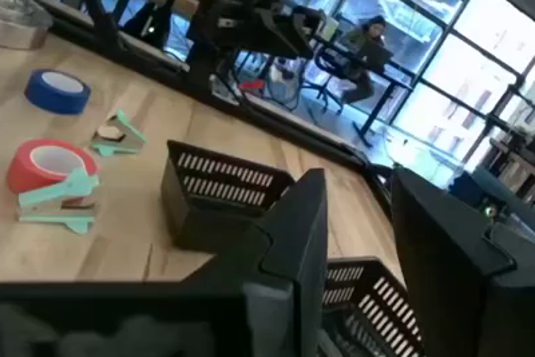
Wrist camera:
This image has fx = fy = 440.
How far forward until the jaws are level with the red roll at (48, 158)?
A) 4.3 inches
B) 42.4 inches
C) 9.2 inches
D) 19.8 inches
C
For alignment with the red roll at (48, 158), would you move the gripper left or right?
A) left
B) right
A
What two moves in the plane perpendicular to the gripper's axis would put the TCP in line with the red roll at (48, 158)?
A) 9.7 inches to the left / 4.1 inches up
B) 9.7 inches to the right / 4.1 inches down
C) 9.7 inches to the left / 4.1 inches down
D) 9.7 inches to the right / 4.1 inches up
C
